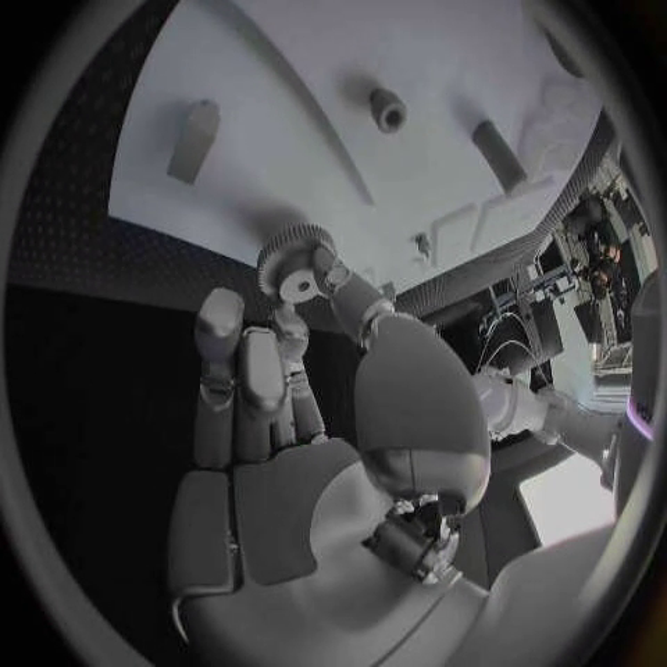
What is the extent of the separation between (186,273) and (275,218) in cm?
9.6

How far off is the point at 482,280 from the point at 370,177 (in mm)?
527

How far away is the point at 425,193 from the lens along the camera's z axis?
4.86 inches

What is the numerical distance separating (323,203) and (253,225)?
52 millimetres

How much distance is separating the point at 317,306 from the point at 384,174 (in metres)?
0.22

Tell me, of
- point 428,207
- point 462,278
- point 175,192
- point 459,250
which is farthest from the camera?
point 462,278

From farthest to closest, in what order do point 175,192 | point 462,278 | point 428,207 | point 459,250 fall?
point 462,278, point 459,250, point 428,207, point 175,192

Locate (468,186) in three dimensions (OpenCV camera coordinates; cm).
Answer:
(12.1, -10.1, 11.5)

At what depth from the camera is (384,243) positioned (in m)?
0.19

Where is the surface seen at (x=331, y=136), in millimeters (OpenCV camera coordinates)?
(2, -84, 79)

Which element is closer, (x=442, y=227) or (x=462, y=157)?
(x=462, y=157)

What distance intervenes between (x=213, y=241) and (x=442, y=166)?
0.559ft

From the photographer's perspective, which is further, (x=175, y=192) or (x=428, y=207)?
(x=428, y=207)

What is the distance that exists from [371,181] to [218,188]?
9.2 centimetres

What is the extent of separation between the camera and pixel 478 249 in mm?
238

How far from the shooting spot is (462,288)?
44.7cm

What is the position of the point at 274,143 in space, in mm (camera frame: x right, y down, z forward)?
(-28, -78, 76)

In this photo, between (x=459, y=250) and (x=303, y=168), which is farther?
(x=459, y=250)

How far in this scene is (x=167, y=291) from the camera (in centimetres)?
15.0

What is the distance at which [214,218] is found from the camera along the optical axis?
0.344ft

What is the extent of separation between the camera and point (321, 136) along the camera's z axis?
0.08 m

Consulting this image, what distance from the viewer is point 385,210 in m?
0.14

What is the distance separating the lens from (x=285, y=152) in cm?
8.2
